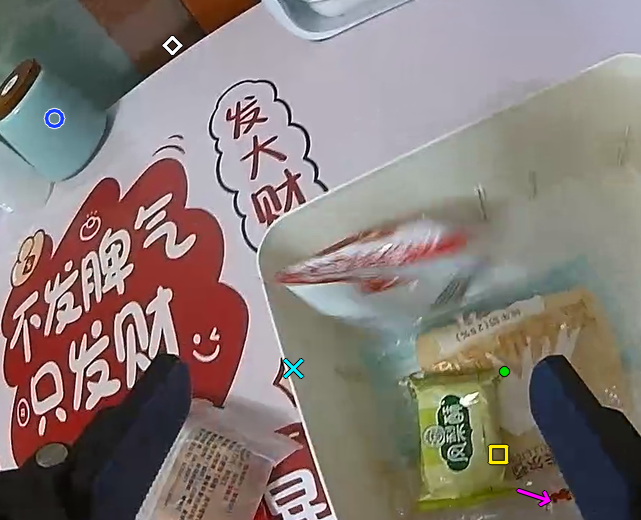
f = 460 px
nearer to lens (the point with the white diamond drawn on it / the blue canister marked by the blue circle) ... the blue canister marked by the blue circle
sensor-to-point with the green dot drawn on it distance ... 22 cm
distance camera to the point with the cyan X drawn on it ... 20 cm
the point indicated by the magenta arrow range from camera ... 18 cm
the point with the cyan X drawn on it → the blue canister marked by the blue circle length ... 44 cm
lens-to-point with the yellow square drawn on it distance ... 19 cm
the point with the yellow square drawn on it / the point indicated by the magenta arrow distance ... 4 cm
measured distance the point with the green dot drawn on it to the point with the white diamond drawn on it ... 58 cm
